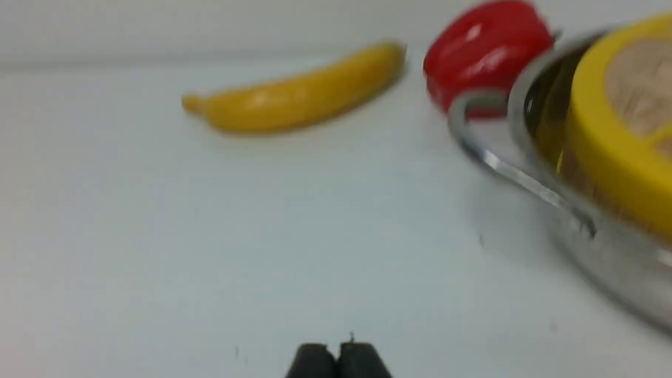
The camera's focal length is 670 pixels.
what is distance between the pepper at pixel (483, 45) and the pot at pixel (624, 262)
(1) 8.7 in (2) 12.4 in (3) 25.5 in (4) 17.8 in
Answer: 1
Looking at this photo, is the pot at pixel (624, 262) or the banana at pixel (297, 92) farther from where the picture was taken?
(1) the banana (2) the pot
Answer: 1
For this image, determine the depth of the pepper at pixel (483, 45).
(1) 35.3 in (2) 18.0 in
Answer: 2
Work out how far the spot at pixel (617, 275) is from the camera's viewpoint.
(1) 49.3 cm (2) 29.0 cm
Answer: 2
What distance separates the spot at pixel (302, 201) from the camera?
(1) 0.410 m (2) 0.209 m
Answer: 1
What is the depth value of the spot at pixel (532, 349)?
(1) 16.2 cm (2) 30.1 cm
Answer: 2
